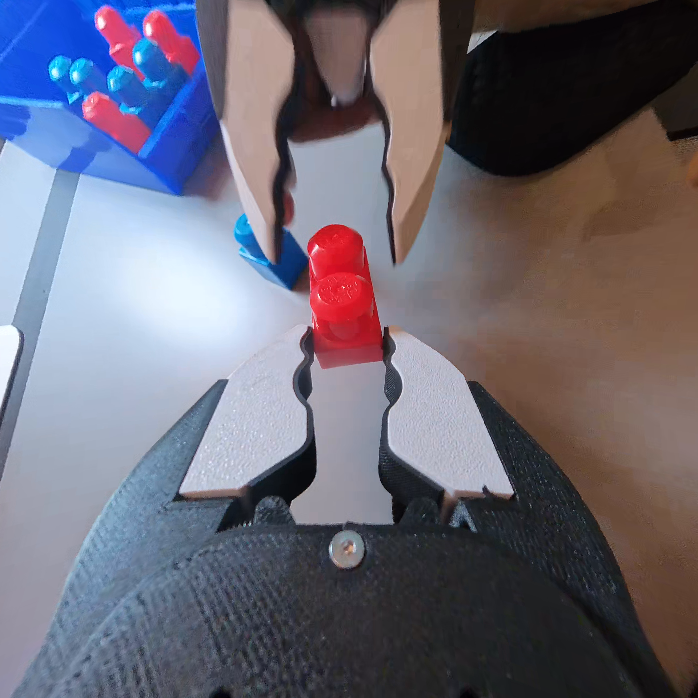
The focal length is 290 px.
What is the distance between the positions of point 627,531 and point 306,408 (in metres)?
0.18

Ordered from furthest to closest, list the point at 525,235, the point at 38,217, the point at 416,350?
the point at 38,217, the point at 525,235, the point at 416,350

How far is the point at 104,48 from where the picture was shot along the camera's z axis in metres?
0.41

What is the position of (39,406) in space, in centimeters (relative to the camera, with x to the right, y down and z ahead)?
(-29.3, 5.4, 27.7)

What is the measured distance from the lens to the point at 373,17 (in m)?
0.12

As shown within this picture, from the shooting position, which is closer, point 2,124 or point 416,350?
point 416,350

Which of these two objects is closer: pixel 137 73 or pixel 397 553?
pixel 397 553

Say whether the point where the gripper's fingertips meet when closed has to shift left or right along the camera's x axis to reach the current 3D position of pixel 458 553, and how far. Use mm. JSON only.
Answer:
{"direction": "right", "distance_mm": 19}

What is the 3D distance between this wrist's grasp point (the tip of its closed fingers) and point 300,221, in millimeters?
162

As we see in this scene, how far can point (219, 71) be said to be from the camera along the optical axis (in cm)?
11.8

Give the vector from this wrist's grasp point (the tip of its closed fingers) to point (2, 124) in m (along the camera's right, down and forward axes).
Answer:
(-0.362, -0.227, 0.162)

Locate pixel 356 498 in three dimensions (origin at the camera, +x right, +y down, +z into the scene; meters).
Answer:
(0.005, 0.094, 0.185)

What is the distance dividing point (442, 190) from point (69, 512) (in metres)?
0.39

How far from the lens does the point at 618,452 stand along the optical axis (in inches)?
6.20

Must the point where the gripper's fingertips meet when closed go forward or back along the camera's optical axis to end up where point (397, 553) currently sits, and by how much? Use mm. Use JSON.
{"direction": "back", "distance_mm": 95}

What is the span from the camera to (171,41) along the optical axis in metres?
0.28

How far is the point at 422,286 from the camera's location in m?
0.21

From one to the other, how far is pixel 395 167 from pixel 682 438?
199 millimetres

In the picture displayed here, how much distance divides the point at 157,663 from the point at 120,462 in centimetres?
25.9

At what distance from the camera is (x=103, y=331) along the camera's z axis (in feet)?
0.93

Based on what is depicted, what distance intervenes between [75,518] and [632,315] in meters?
0.42

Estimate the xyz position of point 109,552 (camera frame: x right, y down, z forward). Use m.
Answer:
(-0.043, 0.036, 0.052)

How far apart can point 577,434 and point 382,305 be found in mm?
141

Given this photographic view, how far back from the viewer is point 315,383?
21.4 centimetres

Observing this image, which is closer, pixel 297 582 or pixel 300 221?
pixel 297 582

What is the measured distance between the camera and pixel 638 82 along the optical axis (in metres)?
0.20

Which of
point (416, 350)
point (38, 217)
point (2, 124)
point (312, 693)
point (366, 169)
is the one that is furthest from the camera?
point (38, 217)
